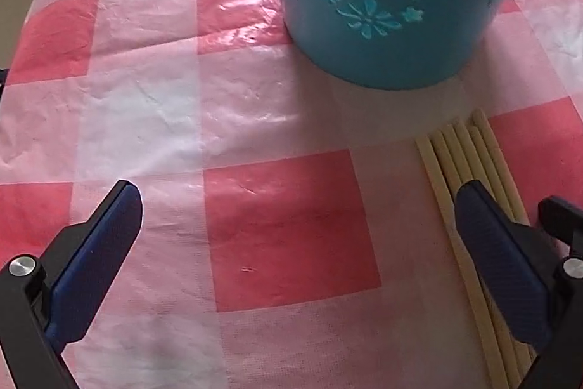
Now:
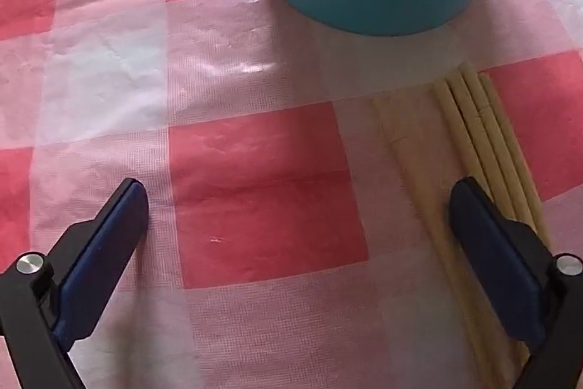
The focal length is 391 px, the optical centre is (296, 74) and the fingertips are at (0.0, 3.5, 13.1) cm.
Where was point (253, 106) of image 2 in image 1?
[279, 152]
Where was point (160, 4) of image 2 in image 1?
[192, 56]
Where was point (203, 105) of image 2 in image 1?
[234, 150]
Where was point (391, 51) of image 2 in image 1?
[402, 103]
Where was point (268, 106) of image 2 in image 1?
[292, 153]
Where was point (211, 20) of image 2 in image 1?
[240, 73]
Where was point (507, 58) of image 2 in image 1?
[505, 107]
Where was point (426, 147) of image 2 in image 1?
[434, 189]
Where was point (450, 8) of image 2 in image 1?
[455, 63]
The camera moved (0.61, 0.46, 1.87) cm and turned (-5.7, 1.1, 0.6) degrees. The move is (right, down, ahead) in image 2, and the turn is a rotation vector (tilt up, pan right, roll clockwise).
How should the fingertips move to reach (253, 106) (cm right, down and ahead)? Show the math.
In image 1: (279, 152)
Lens distortion: too large to triangulate
Depth ~ 13.8 cm
Right of the camera = (x - centre x) * depth / focal length = (253 - 296) * 13.8 / 391 = -1.5 cm
Down from the camera = (y - centre y) * depth / focal length = (106 - 74) * 13.8 / 391 = 1.1 cm
From the fingertips = (right, down, depth) - fingertips = (-1.5, 1.1, 13.8) - (0.0, 3.5, 13.1) = (-1.5, -2.4, 0.7) cm
Between the fingers? no
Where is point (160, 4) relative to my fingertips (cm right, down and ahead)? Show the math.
In image 1: (192, 56)
Lens distortion: too large to triangulate
Depth ~ 16.1 cm
Right of the camera ~ -5.9 cm
Down from the camera ~ -3.0 cm
From the fingertips = (right, down, depth) - fingertips = (-5.9, -3.0, 16.1) - (0.0, 3.5, 13.1) = (-5.9, -6.5, 3.0) cm
Between the fingers? no
